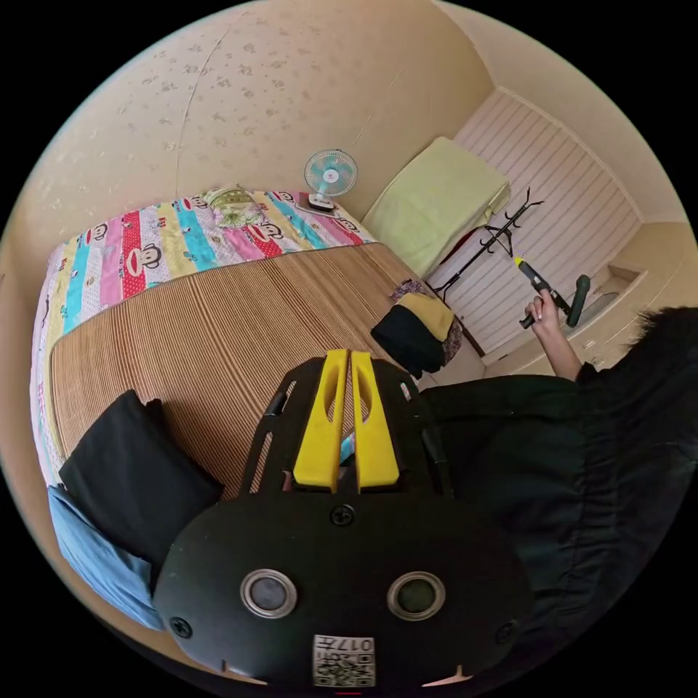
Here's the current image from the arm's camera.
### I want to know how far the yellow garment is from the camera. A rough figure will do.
around 1185 millimetres

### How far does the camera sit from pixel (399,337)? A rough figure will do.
around 1002 millimetres

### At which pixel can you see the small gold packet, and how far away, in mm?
I can't spot any small gold packet.

